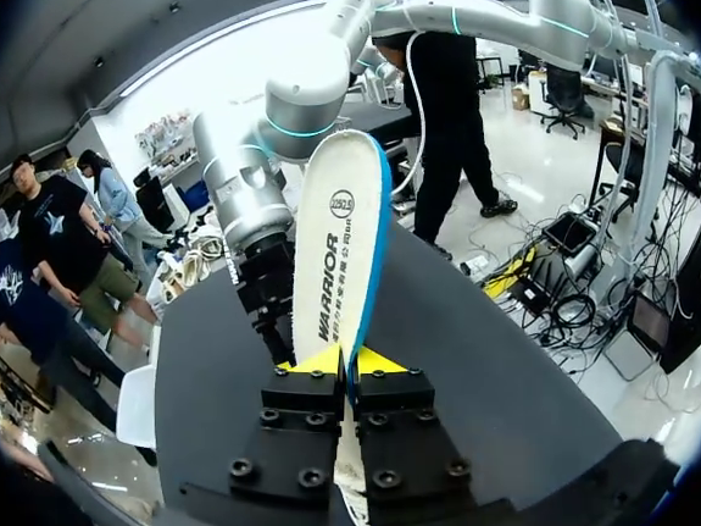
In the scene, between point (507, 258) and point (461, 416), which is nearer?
point (461, 416)

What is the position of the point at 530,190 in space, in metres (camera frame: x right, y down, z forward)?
(1.420, -0.554, 1.611)

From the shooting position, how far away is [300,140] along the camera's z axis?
0.319 m

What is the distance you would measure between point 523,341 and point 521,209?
1.623 metres

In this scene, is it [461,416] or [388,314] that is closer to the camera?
[461,416]

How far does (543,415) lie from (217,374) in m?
0.540

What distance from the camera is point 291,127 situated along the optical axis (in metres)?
0.297

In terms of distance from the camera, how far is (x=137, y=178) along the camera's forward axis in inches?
88.08

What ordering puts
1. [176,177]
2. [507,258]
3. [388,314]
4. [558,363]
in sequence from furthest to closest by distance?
1. [176,177]
2. [507,258]
3. [558,363]
4. [388,314]

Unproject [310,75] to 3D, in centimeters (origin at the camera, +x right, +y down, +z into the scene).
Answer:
(-4.8, -22.4, 24.7)

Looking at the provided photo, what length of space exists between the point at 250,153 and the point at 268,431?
0.335 meters

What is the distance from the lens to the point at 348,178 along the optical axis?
0.359 feet

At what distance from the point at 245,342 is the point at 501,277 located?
3.926 feet

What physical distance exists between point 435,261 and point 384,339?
173 mm

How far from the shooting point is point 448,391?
0.294 meters

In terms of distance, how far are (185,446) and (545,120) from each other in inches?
170.67

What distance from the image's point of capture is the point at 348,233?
110mm

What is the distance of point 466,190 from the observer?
1.799 meters

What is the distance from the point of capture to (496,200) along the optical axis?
1.496 meters

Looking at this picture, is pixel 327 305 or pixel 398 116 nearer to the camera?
pixel 327 305

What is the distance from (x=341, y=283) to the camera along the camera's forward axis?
0.114m

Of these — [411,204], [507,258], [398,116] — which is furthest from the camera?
[411,204]

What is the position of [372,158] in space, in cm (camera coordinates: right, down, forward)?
(0.9, -4.3, 10.0)
